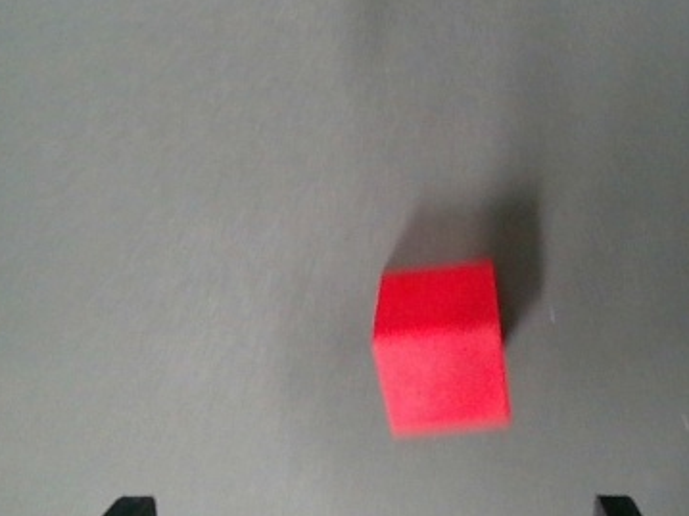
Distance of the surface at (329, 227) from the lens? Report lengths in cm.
Somewhere near 22.3cm.

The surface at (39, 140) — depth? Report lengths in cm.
22.1cm or so.

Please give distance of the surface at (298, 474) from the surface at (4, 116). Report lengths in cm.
15.4cm or so.

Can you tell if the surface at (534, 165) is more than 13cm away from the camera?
yes

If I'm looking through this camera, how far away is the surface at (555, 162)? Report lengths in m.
It's about 0.203m away.

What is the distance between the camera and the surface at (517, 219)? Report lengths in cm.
Roughly 21.4cm.

